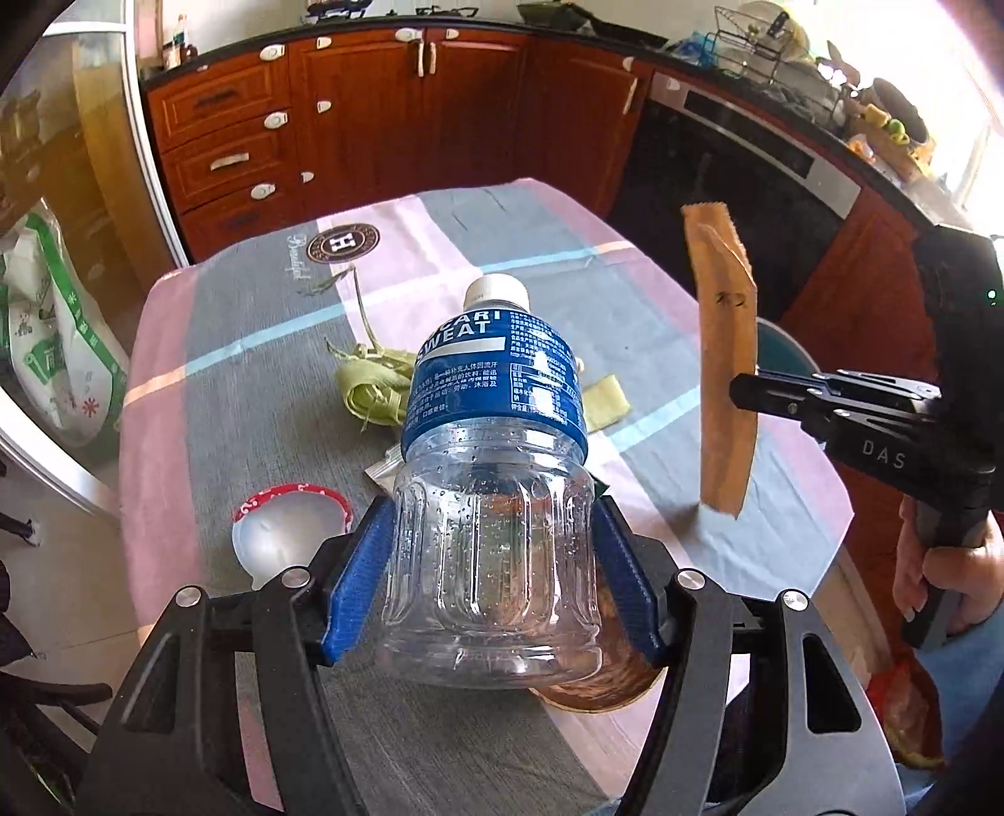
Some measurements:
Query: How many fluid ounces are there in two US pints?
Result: 32 fluid ounces
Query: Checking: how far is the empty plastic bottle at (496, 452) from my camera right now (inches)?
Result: Estimated at 4.5 inches.
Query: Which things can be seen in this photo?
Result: A clear bottle with a blue label, a strip of brown cardboard-like material, pale green plant scraps, a white container with a red rim, a brown bowl-like object and two grippers are in view.
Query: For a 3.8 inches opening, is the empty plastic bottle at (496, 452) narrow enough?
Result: Yes
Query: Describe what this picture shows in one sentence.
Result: A black gripper with blue pads holds a clear bottle above a table with a checked cover, while a second gripper on the right holds a brown strip, with reddish-brown wooden cabinets behind.
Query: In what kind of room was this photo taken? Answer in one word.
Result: Kitchen
